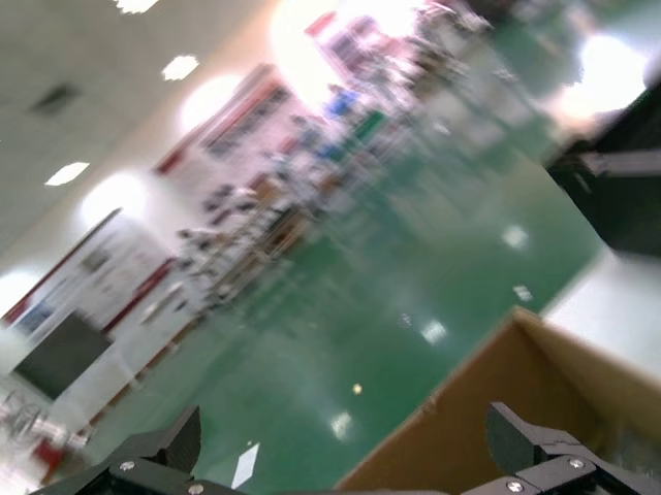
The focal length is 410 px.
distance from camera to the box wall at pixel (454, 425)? around 0.3 meters
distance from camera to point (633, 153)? around 0.4 meters
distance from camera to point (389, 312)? around 2.7 meters
